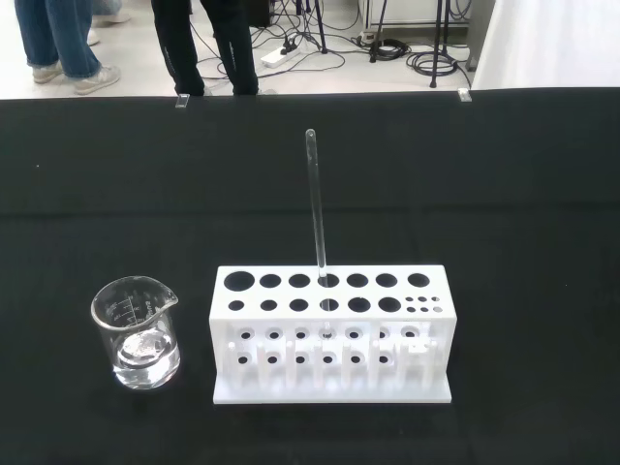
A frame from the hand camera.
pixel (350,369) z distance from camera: 57 cm
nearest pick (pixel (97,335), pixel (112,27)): pixel (97,335)
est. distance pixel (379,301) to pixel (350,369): 7 cm
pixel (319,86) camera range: 273 cm
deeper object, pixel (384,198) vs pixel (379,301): pixel (384,198)
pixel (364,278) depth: 59 cm
